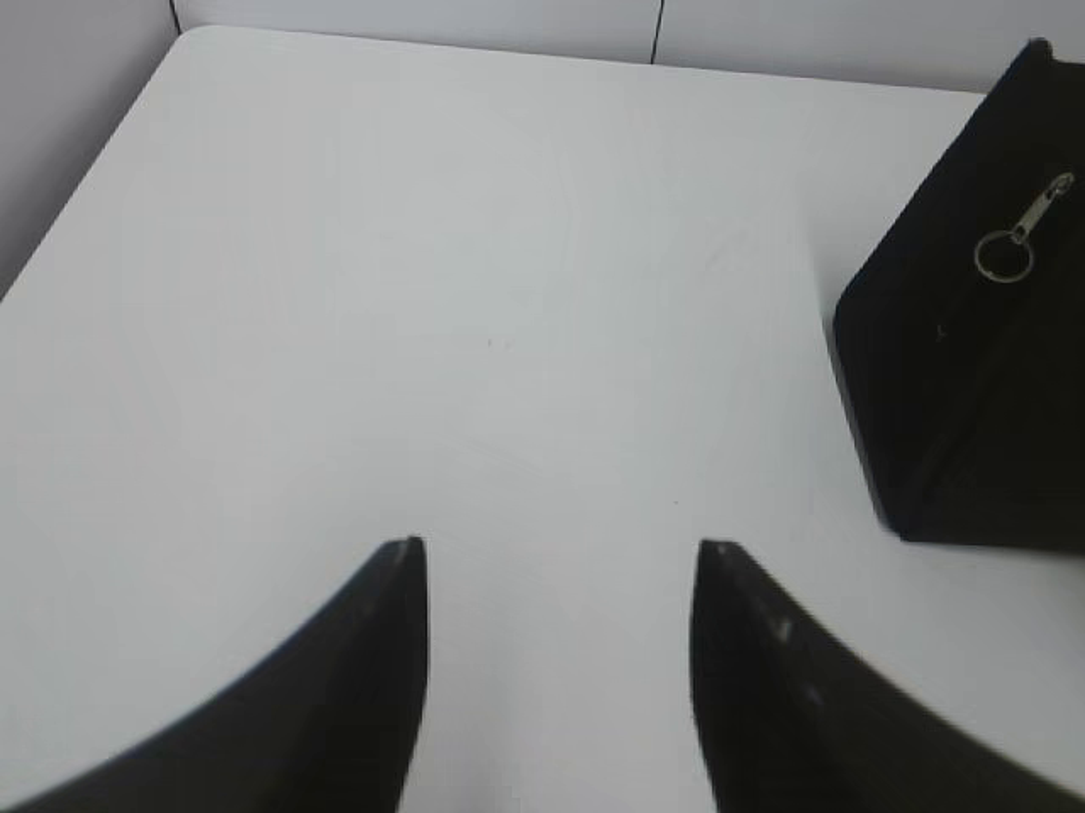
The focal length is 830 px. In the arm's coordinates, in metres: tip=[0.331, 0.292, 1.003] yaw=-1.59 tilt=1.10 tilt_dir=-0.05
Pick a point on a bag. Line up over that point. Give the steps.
Bag: pixel (958, 326)
Spot straight below the gripper: below the picture
Offset right in the picture ≈ 0.188 m
Offset up in the picture ≈ 0.210 m
Picture right, in the arm's axes = (cos(yaw), sin(yaw)) = (cos(-1.59), sin(-1.59)) = (-0.019, -1.000)
Picture up, in the arm's axes = (-sin(yaw), cos(yaw)) = (1.000, -0.019)
Move = offset right × picture right + offset up × picture up = 0.188 × (-0.019, -1.000) + 0.210 × (1.000, -0.019) = (0.206, -0.192) m
Target = tip + move = (0.331, 0.292) + (0.206, -0.192) = (0.537, 0.100) m
Length of the move = √(0.206² + (-0.192)²) = 0.282 m
Lined up to begin with (within 0.02 m)? 0.282 ≥ 0.02, so no
